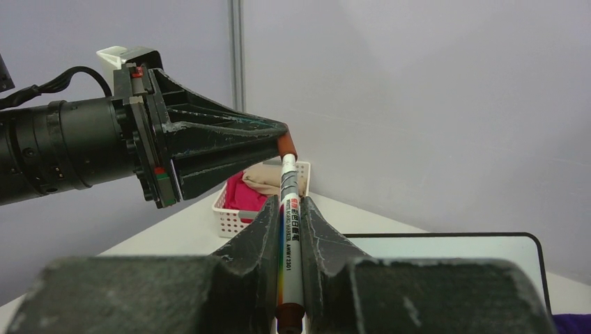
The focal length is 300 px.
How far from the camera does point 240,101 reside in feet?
3.06

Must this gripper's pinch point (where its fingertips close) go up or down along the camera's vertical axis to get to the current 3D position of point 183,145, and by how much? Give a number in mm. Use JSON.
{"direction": "up", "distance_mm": 31}

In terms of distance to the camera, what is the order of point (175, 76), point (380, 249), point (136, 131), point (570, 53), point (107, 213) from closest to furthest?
point (136, 131)
point (380, 249)
point (570, 53)
point (107, 213)
point (175, 76)

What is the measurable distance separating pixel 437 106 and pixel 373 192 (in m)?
0.27

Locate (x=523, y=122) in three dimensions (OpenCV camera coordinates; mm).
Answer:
(449, -90, 583)

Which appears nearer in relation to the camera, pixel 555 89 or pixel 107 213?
pixel 555 89

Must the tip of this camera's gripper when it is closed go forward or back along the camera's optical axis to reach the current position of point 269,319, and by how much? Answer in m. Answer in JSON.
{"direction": "back", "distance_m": 0.065}

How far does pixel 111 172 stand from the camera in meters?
0.20

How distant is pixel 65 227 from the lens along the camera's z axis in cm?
61.6

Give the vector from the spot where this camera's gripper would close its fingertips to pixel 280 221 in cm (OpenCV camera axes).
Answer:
(-0.4, 0.7, -1.8)

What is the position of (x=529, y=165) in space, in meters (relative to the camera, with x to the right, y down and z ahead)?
(0.474, -0.004, 0.601)

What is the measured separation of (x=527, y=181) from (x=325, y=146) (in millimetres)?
460

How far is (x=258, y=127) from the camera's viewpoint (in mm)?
209

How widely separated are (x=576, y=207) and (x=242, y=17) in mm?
899

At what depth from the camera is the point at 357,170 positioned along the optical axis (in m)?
0.81

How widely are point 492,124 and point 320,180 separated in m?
0.45

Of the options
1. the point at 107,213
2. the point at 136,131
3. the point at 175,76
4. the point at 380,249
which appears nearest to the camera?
the point at 136,131

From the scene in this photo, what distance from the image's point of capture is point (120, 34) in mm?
603

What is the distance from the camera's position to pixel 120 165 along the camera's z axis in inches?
7.73

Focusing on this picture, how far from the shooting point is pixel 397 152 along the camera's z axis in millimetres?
736

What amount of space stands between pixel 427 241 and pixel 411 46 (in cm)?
43.9

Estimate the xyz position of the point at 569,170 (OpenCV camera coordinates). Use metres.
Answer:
(0.526, 0.005, 0.569)

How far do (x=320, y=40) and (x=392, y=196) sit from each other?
0.44 m

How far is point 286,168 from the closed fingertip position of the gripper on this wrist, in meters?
0.04

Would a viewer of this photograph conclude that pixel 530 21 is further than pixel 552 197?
No

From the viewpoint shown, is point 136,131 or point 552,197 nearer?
point 136,131

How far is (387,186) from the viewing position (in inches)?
30.60
